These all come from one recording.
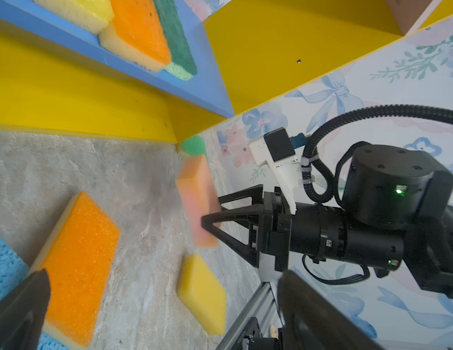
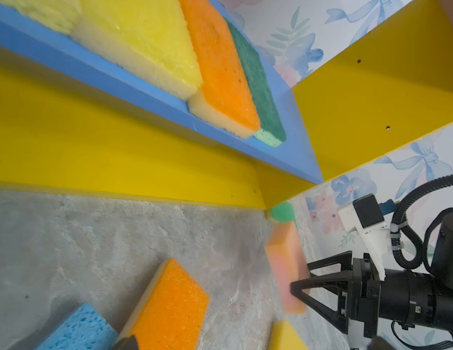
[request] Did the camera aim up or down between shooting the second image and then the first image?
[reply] Down.
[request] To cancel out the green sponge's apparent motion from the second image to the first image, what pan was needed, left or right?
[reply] Left.
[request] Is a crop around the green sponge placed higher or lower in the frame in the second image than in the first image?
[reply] Lower.
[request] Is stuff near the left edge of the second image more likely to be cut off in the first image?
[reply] Yes.
